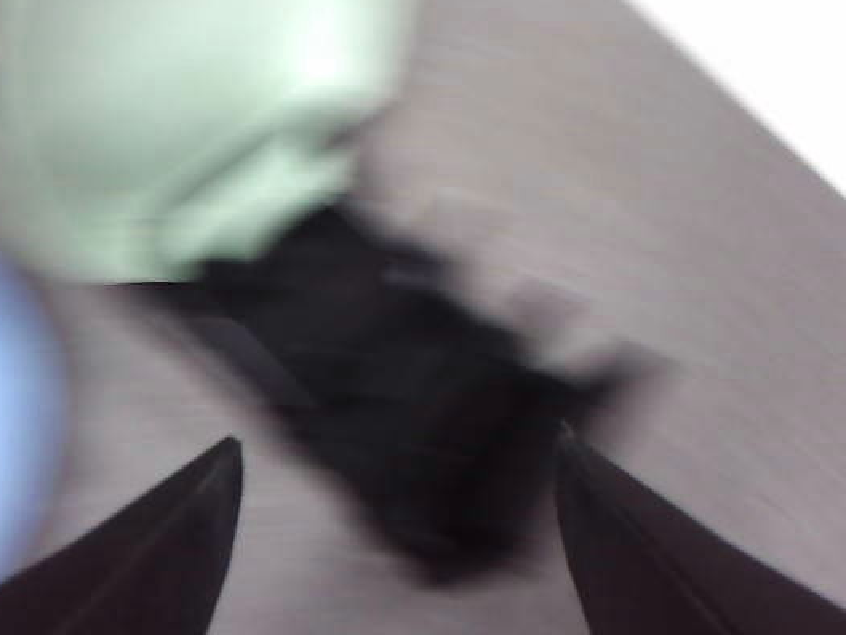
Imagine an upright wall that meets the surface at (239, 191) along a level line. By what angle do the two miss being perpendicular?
10 deg.
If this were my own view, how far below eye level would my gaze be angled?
56 deg.
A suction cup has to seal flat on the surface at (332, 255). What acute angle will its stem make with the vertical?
16 deg.
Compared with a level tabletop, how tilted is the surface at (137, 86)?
48 deg.
